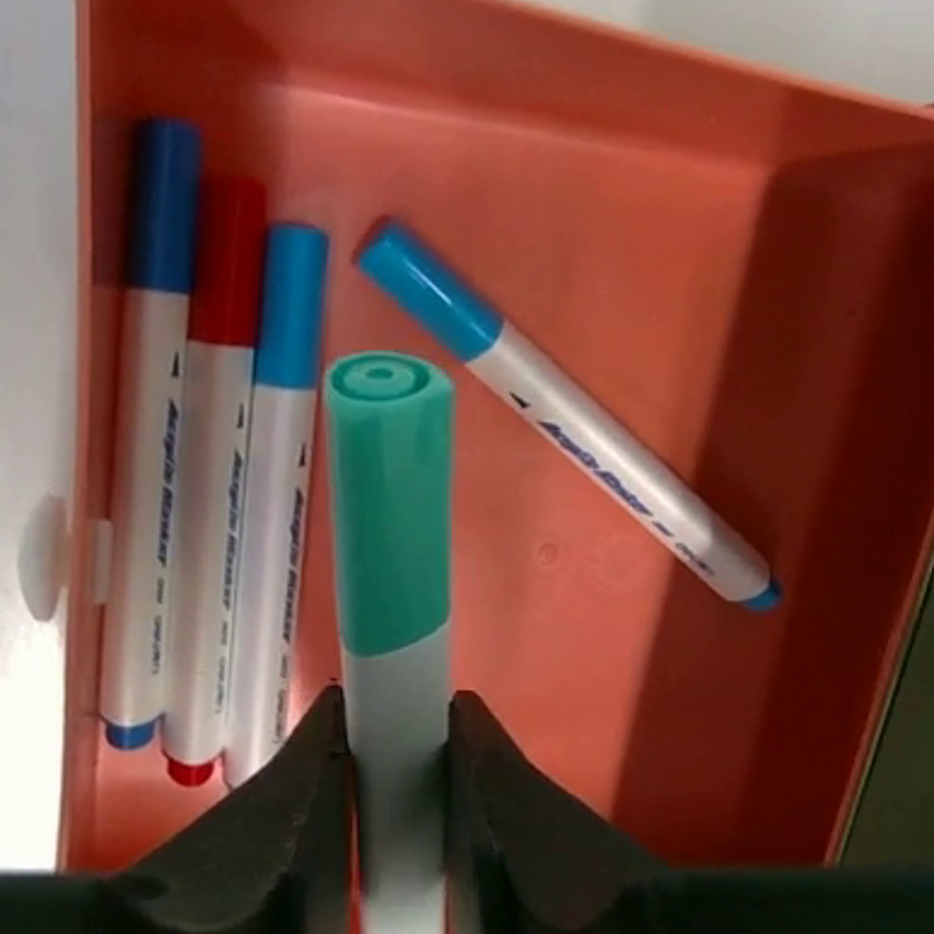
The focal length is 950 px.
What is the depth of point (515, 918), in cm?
6.5
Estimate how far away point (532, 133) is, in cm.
18.8
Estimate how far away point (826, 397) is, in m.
0.22
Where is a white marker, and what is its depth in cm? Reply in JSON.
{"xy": [298, 249], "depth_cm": 17.7}
